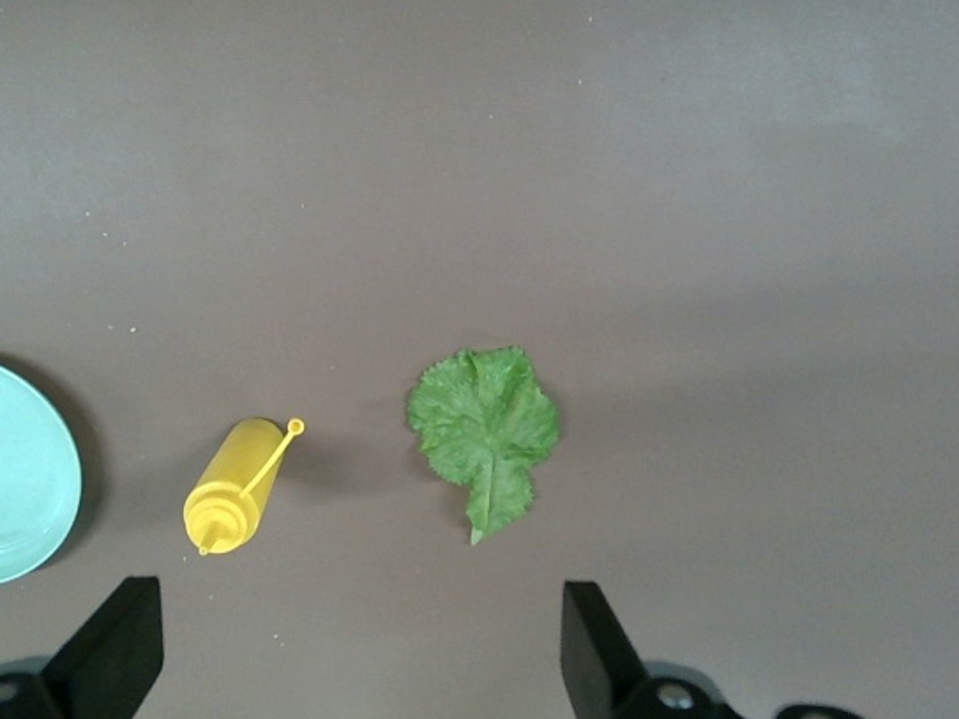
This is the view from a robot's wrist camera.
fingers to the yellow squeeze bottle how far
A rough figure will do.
It's 28 centimeters.
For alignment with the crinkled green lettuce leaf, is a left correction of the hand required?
No
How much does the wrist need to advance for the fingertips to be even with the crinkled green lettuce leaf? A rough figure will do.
Around 40 centimeters forward.
